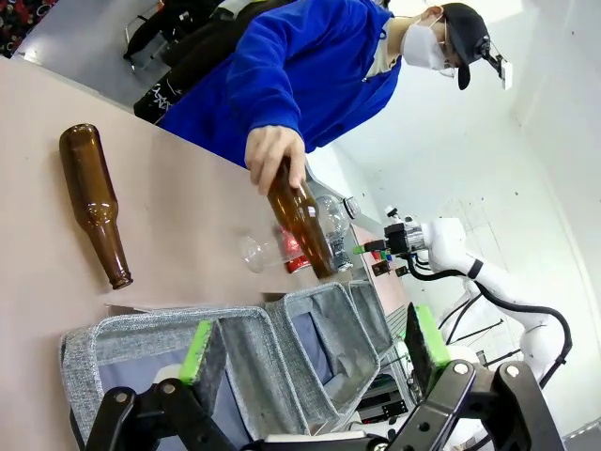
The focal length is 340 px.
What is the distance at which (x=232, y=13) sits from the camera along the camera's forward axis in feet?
3.530

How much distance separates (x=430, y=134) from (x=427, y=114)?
40.8 centimetres

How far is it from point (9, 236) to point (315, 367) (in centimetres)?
61.0

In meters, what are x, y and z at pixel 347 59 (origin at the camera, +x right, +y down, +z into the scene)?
(0.104, -0.381, 0.685)

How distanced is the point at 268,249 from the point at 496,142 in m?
3.196

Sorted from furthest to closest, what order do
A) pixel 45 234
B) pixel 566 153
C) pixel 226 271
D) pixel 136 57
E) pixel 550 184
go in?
pixel 550 184
pixel 566 153
pixel 136 57
pixel 226 271
pixel 45 234

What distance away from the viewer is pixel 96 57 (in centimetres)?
131.6

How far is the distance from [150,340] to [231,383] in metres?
0.146

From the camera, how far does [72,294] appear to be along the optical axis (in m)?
0.290

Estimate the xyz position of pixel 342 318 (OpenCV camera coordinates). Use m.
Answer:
(0.095, 0.200, 0.755)

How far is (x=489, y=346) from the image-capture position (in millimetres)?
2913

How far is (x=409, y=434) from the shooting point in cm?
6.6

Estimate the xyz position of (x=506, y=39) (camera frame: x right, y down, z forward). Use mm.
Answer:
(1425, -1321, 1769)

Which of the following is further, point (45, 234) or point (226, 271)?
point (226, 271)

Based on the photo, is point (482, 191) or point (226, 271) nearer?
point (226, 271)

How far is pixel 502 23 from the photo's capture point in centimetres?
161.4

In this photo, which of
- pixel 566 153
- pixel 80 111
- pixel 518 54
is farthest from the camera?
pixel 566 153

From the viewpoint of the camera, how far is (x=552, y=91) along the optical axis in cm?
190.9

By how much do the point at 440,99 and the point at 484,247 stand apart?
1532 mm

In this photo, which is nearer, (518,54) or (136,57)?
(136,57)

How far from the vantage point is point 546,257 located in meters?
2.730

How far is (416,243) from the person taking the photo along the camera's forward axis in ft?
3.139

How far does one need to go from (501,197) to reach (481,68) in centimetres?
140.4
